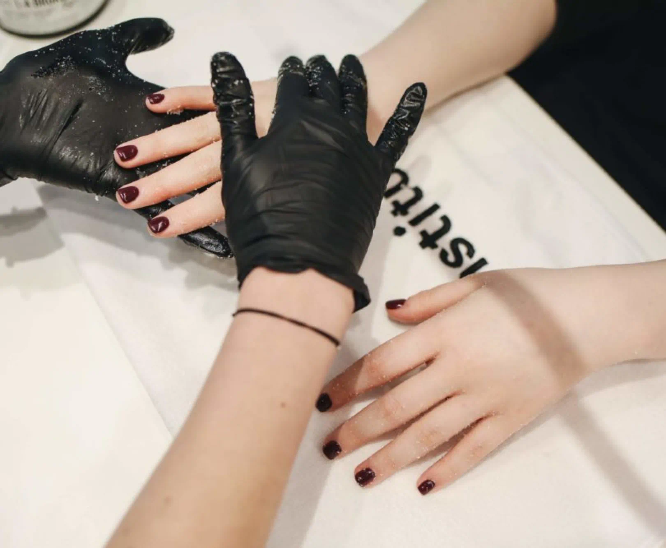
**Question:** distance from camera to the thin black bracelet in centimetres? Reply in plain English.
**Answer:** Relative to the camera, the thin black bracelet sits at a depth of 47.0 cm.

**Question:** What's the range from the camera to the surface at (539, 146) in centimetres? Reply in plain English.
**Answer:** The camera is separated from the surface at (539, 146) by 68.1 cm.

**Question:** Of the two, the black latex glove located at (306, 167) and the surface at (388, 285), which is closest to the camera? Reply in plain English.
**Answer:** Looking at the black latex glove located at (306, 167) and the surface at (388, 285), the camera sits closer to the black latex glove located at (306, 167).

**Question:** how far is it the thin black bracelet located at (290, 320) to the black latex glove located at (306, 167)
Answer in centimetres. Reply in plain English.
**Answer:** The distance from the thin black bracelet located at (290, 320) to the black latex glove located at (306, 167) is 10.0 cm.

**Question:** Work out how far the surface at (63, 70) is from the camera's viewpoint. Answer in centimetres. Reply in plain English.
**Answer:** The picture puts the surface at (63, 70) at a depth of 57.0 cm.

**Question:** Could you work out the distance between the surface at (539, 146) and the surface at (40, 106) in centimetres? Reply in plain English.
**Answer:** In the real scene, the surface at (539, 146) and the surface at (40, 106) are separated by 40.3 cm, point to point.

